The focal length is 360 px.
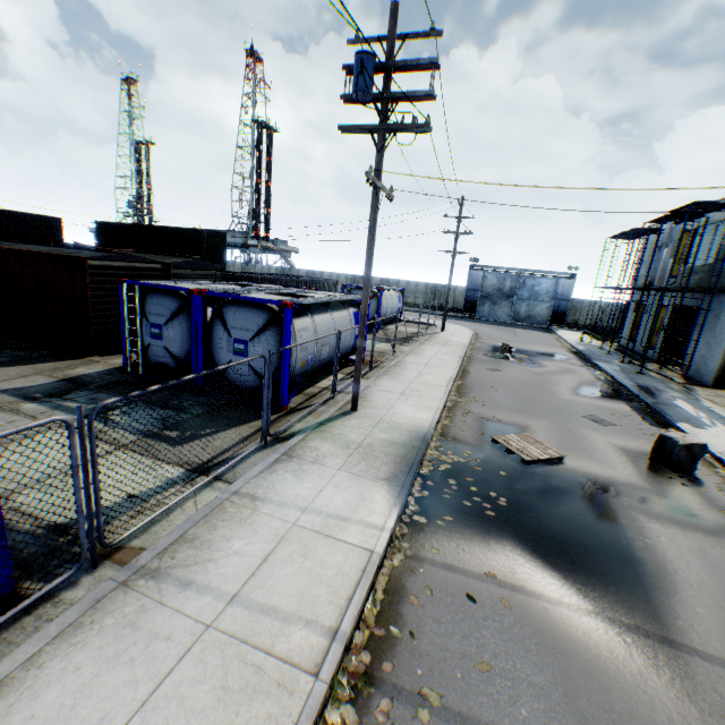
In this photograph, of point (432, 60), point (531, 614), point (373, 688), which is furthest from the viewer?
point (432, 60)

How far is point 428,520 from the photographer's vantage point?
6.52m

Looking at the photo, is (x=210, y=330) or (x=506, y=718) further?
(x=210, y=330)

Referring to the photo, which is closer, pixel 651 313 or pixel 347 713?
pixel 347 713

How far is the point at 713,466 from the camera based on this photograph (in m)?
9.97

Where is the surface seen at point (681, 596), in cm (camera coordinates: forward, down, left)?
(541, 349, -476)

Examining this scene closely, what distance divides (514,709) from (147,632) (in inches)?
156

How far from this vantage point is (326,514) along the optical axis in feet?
20.0

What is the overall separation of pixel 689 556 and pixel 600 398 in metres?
10.4

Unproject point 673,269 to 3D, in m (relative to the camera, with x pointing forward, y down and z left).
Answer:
(18.91, -4.87, -16.22)

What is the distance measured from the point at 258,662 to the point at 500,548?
4039 millimetres

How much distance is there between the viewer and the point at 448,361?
1834cm

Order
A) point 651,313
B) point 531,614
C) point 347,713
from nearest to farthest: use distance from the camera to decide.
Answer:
1. point 347,713
2. point 531,614
3. point 651,313

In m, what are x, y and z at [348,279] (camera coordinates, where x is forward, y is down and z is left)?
(49.44, -11.36, 1.93)

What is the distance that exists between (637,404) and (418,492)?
12.8 metres

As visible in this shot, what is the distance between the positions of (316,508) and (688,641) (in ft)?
17.6

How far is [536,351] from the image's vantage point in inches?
992

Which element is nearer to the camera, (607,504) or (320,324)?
(607,504)

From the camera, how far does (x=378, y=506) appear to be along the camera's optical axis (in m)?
6.44

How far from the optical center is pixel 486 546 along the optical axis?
6.02 m

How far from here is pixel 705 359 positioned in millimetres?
19625

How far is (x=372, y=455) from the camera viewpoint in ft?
26.9

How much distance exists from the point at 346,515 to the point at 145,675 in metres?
3.20
